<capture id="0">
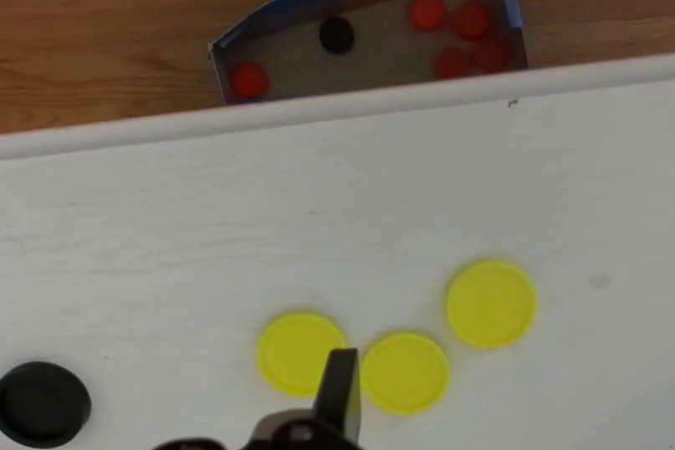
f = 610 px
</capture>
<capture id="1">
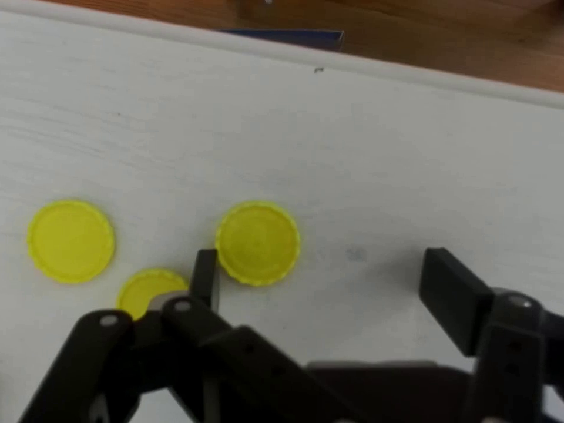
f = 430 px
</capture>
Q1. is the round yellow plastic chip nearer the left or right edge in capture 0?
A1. right

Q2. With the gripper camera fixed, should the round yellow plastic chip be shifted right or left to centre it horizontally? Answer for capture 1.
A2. right

